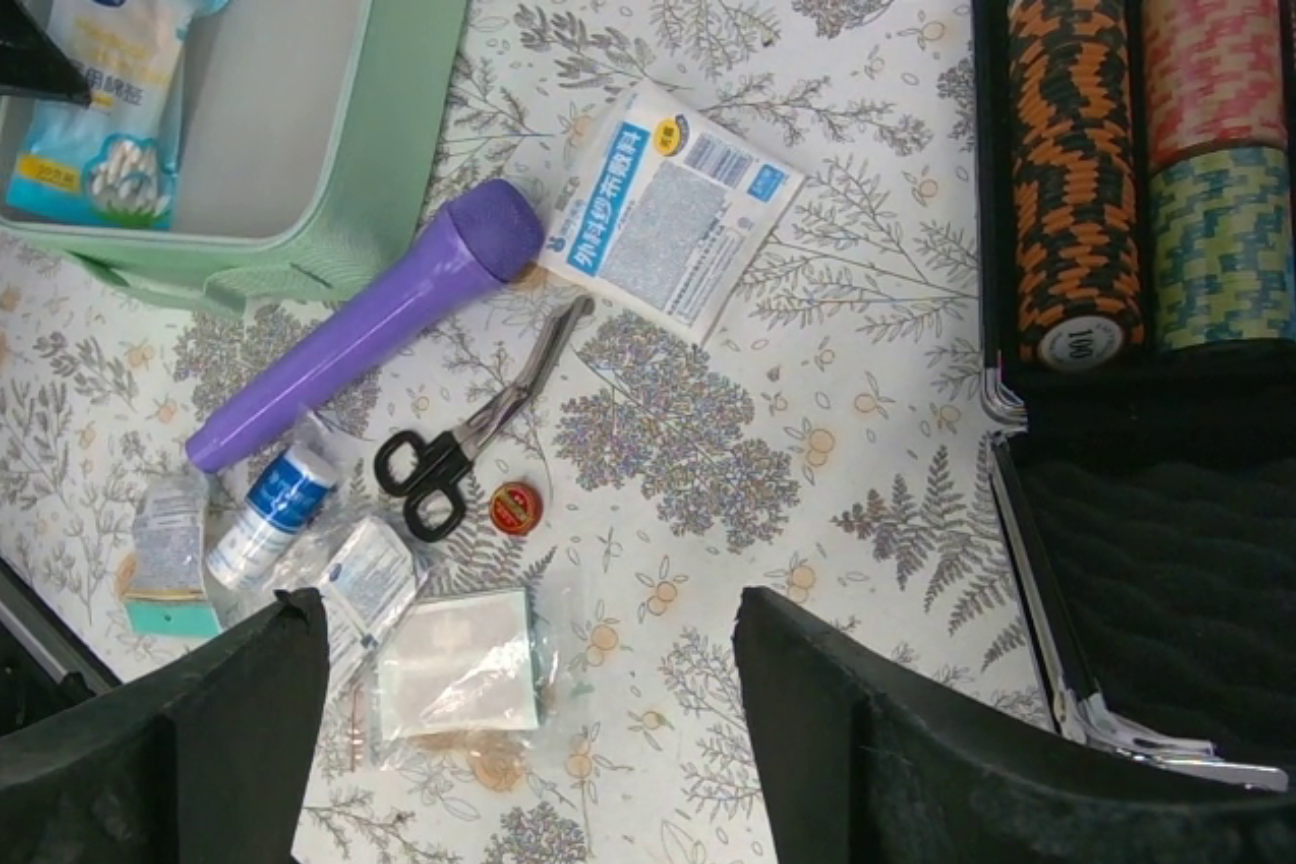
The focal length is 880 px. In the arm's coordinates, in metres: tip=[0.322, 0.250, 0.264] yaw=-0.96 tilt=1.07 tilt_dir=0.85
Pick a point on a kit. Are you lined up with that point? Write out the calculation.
Kit: pixel (1183, 141)
Where the gripper would land if lowered vertically: (773, 616)
Error right in the image ≈ 0.156 m
Error up in the image ≈ 0.165 m
Image right, in the arm's axes = (cos(yaw), sin(yaw)) = (cos(-0.96), sin(-0.96)) = (0.574, -0.819)
Image up, in the arm's axes = (-sin(yaw), cos(yaw)) = (0.819, 0.574)
Move = error right * image right + error up * image up = 0.156 * (0.574, -0.819) + 0.165 * (0.819, 0.574) = (0.225, -0.033) m
Target = tip + move = (0.322, 0.250) + (0.225, -0.033) = (0.547, 0.217) m
Distance to move = sqrt(0.225^2 + (-0.033)^2) = 0.227 m
Lined up (within 0.02 m)? 0.227 >= 0.02, so no
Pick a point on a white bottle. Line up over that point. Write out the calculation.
White bottle: pixel (289, 488)
Where the gripper would land if lowered vertically: (773, 616)
Error right in the image ≈ -0.238 m
Error up in the image ≈ 0.068 m
Image right, in the arm's axes = (cos(yaw), sin(yaw)) = (cos(-0.96), sin(-0.96)) = (0.574, -0.819)
Image up, in the arm's axes = (-sin(yaw), cos(yaw)) = (0.819, 0.574)
Move = error right * image right + error up * image up = -0.238 * (0.574, -0.819) + 0.068 * (0.819, 0.574) = (-0.081, 0.234) m
Target = tip + move = (0.322, 0.250) + (-0.081, 0.234) = (0.241, 0.484) m
Distance to move = sqrt((-0.081)^2 + 0.234^2) = 0.248 m
Lined up to begin with (within 0.02 m)? 0.248 >= 0.02, so no
